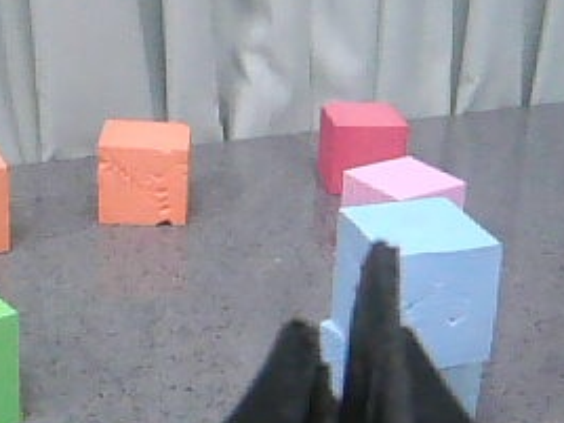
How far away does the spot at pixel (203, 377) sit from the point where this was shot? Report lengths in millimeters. 574 mm
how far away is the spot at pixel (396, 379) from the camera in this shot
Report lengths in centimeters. 10.2 cm
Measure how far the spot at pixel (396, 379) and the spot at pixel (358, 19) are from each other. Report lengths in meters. 0.872 m
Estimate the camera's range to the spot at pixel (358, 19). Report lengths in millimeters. 950 mm
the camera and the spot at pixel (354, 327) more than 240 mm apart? no
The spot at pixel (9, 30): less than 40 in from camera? yes
